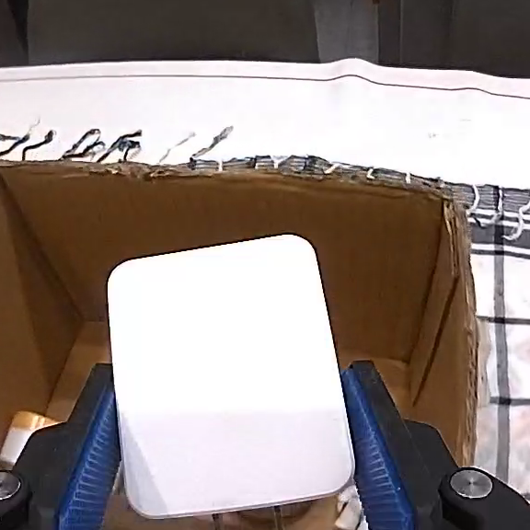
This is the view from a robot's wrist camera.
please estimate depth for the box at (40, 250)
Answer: Approx. 33 cm
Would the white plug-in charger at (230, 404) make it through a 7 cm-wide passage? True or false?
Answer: True
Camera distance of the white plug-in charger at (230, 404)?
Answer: Approx. 10 cm
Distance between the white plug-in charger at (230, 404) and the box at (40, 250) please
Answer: Approx. 25 cm
